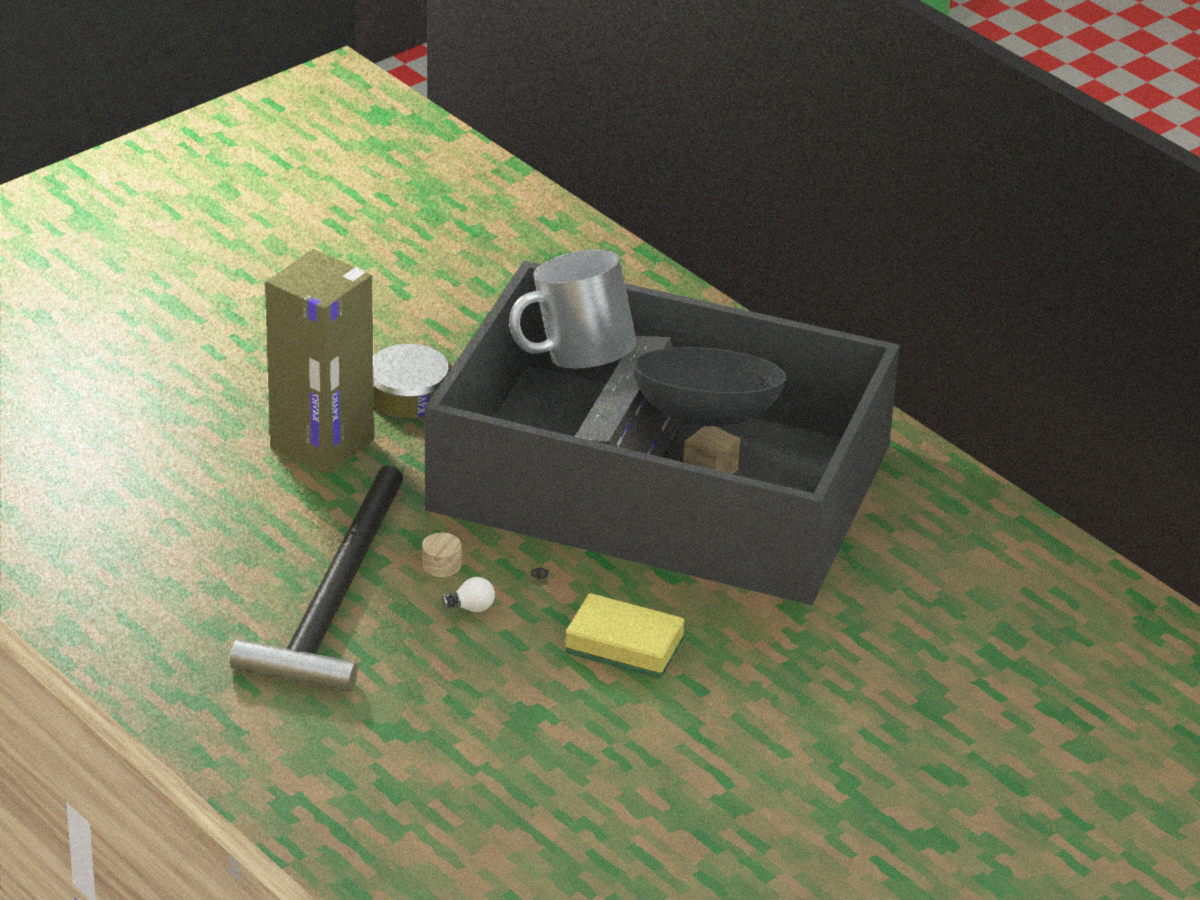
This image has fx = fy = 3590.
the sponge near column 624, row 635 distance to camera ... 3.19 metres.
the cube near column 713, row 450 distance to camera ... 3.39 metres.
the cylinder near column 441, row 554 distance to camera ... 3.28 metres.
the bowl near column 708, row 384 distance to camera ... 3.41 metres.
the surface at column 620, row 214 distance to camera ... 3.99 metres.
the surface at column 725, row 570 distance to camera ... 3.29 metres.
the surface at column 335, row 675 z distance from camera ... 3.15 metres.
